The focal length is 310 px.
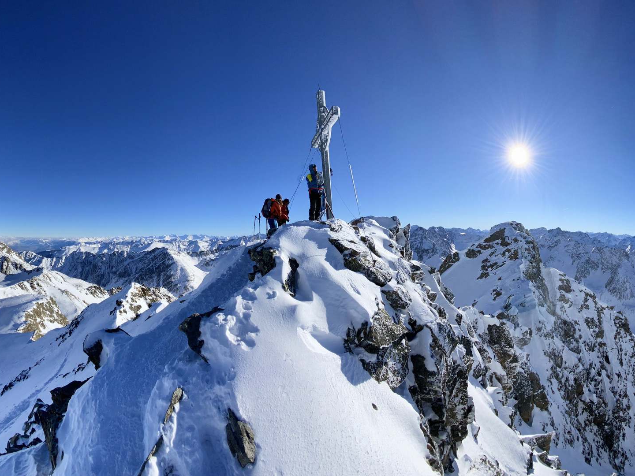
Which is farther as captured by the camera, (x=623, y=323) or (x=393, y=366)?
(x=623, y=323)

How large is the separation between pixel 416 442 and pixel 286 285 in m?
6.61

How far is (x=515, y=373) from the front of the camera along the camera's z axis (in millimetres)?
32586

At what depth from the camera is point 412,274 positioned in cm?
1847

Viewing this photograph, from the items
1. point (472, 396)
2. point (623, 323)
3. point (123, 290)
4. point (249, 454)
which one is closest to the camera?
point (249, 454)

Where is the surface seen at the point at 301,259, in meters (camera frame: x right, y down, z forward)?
(-0.80, 0.98, 13.04)

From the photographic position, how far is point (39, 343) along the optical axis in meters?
39.8

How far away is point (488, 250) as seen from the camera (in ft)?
196

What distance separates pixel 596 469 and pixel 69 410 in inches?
2177

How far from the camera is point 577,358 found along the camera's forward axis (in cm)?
4695

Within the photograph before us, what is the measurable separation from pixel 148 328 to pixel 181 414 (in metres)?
5.64

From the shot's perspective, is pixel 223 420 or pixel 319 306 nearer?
pixel 223 420

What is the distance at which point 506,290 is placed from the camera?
158 feet

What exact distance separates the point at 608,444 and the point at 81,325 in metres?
70.4

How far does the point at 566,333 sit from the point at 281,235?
166 ft

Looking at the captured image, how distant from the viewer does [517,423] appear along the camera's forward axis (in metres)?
33.9

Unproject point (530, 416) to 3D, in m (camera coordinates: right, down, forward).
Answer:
(22.08, 19.15, 35.59)

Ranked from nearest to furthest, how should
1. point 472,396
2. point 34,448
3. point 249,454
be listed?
1. point 249,454
2. point 34,448
3. point 472,396

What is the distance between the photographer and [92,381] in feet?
30.9

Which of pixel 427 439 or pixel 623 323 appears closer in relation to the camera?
pixel 427 439

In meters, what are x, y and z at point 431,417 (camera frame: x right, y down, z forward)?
(4.17, 6.85, 12.28)

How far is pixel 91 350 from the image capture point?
11204 millimetres

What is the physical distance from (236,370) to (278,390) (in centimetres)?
128
